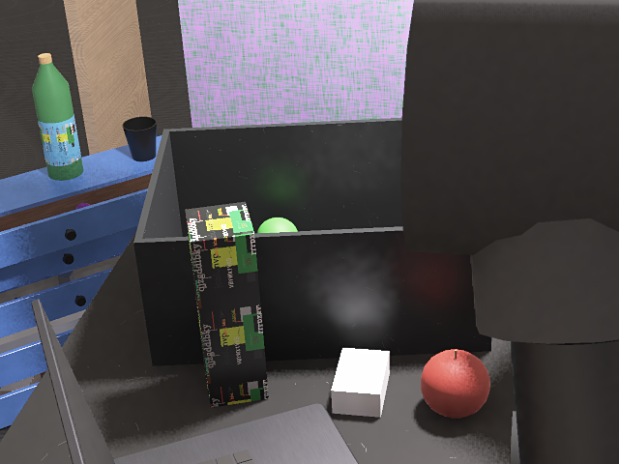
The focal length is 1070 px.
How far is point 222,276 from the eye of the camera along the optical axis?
1.116 m

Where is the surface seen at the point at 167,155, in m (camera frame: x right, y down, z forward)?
(-0.187, -0.101, 1.413)

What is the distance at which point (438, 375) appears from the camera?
1.131 meters

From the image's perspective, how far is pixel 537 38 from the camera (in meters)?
0.336

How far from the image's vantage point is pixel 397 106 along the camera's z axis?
173.7cm

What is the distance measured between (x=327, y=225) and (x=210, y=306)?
16.18 inches

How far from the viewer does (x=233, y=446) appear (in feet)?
3.684

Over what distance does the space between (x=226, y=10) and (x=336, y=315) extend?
0.672 metres

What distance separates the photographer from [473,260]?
1.224ft

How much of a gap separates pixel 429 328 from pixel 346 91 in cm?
60.5

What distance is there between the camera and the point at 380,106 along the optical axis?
1.742 meters

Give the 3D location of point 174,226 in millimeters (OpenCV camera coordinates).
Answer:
(-182, -7, 1444)

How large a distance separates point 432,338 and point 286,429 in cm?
21.9

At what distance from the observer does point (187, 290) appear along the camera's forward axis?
121.7cm

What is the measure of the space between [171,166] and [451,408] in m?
0.534

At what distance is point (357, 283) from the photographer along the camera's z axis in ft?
3.981

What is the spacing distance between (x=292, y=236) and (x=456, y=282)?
195 millimetres

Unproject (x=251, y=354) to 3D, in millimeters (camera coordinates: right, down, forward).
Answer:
(-63, 134, 1171)

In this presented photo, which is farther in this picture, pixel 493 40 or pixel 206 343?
pixel 206 343
